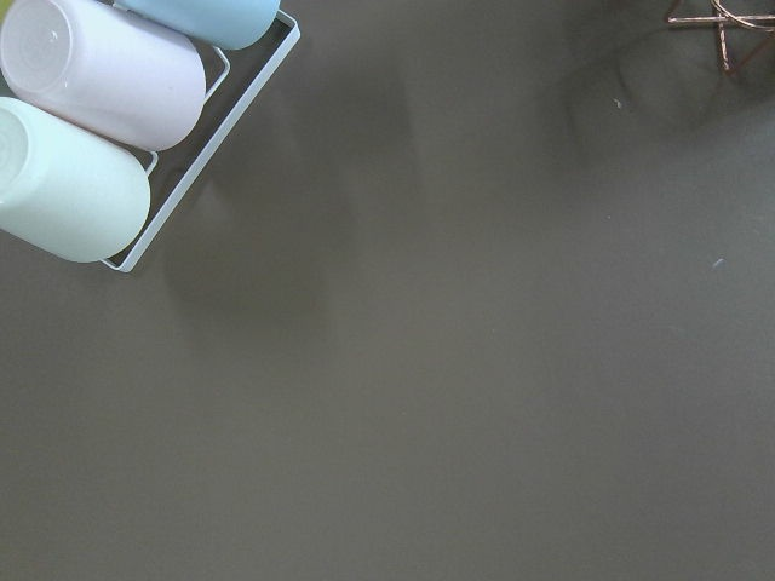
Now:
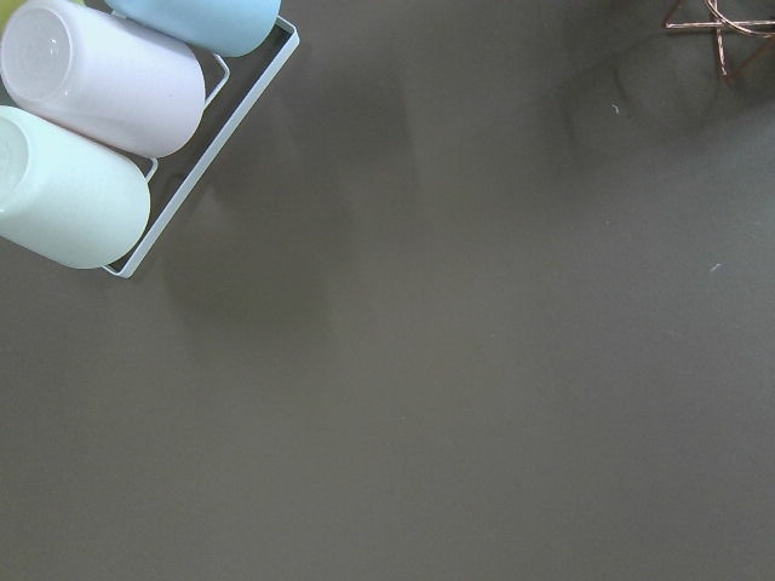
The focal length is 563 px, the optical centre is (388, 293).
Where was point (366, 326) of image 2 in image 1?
[366, 321]
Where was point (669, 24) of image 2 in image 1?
[671, 19]
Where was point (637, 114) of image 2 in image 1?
[639, 108]
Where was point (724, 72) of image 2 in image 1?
[726, 66]
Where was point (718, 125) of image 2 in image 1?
[720, 120]
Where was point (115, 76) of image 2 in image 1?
[115, 68]
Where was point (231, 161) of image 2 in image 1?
[232, 155]
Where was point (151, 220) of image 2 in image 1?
[152, 214]
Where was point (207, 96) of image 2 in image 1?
[208, 89]
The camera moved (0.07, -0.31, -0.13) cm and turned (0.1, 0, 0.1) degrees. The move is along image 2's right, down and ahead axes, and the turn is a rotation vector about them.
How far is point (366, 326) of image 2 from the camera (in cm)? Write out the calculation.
Match in image 1: (366, 321)
Lens distortion: small
Corrected for the turn = (366, 321) rotated by (-0.1, 0, -0.1) degrees = (366, 322)
Disparity in y = 322 − 326 = -4 px, too small to triangulate
Estimated depth ≈ 40.7 cm
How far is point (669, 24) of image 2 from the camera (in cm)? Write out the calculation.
Match in image 1: (671, 19)
Lens distortion: small
Corrected for the turn = (671, 19) rotated by (-0.1, 0, -0.1) degrees = (670, 20)
Disparity in y = 20 − 24 = -4 px, too small to triangulate
Estimated depth ≈ 42.5 cm
